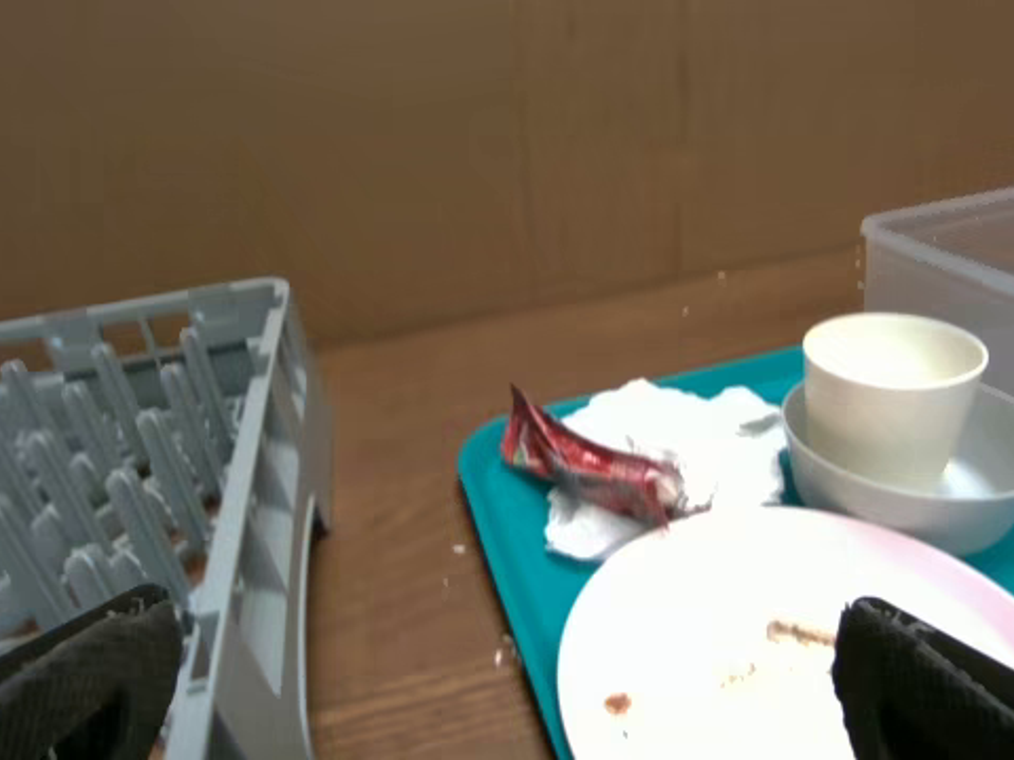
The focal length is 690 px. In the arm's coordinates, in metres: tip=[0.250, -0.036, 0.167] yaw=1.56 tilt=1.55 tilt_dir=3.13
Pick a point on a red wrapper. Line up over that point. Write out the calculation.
Red wrapper: pixel (620, 482)
Where the gripper would land: below the image
Gap right in the image ≈ 0.041 m
Gap up in the image ≈ 0.206 m
Image right, in the arm's axes = (cos(yaw), sin(yaw)) = (cos(1.56), sin(1.56)) = (0.011, 1.000)
Image up, in the arm's axes = (-sin(yaw), cos(yaw)) = (-1.000, 0.011)
Move = gap right × image right + gap up × image up = 0.041 × (0.011, 1.000) + 0.206 × (-1.000, 0.011) = (-0.206, 0.043) m
New position = tip + move = (0.250, -0.036) + (-0.206, 0.043) = (0.044, 0.007) m
Distance to move = √((-0.206)² + 0.043²) = 0.210 m
Lined up before the move (within 0.02 m)? 0.210 ≥ 0.02, so no
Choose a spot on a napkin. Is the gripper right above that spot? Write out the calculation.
Napkin: pixel (717, 433)
Where the gripper would land: below the image
Gap right in the image ≈ 0.101 m
Gap up in the image ≈ 0.253 m
Image right, in the arm's axes = (cos(yaw), sin(yaw)) = (cos(1.56), sin(1.56)) = (0.011, 1.000)
Image up, in the arm's axes = (-sin(yaw), cos(yaw)) = (-1.000, 0.011)
Move = gap right × image right + gap up × image up = 0.101 × (0.011, 1.000) + 0.253 × (-1.000, 0.011) = (-0.252, 0.104) m
New position = tip + move = (0.250, -0.036) + (-0.252, 0.104) = (-0.002, 0.068) m
Distance to move = √((-0.252)² + 0.104²) = 0.273 m
Lined up (within 0.02 m)? 0.273 ≥ 0.02, so no
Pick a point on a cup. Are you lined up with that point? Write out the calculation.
Cup: pixel (896, 366)
Where the gripper would land: below the image
Gap right in the image ≈ 0.181 m
Gap up in the image ≈ 0.233 m
Image right, in the arm's axes = (cos(yaw), sin(yaw)) = (cos(1.56), sin(1.56)) = (0.011, 1.000)
Image up, in the arm's axes = (-sin(yaw), cos(yaw)) = (-1.000, 0.011)
Move = gap right × image right + gap up × image up = 0.181 × (0.011, 1.000) + 0.233 × (-1.000, 0.011) = (-0.231, 0.184) m
New position = tip + move = (0.250, -0.036) + (-0.231, 0.184) = (0.019, 0.148) m
Distance to move = √((-0.231)² + 0.184²) = 0.295 m
Lined up (within 0.02 m)? 0.295 ≥ 0.02, so no
